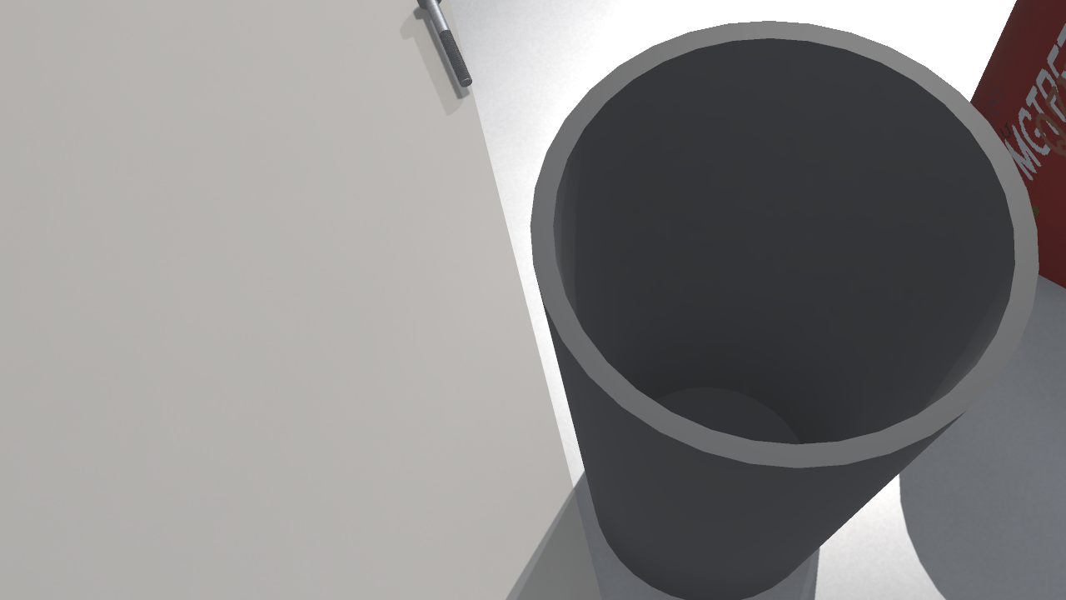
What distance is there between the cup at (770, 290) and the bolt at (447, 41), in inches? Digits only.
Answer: 4.4
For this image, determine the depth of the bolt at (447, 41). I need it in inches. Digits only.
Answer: 12.9
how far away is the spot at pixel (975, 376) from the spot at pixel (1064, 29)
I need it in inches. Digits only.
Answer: 3.9
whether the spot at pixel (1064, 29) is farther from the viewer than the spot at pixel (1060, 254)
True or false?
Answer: False.
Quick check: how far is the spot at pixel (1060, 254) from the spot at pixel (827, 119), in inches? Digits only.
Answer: 3.9
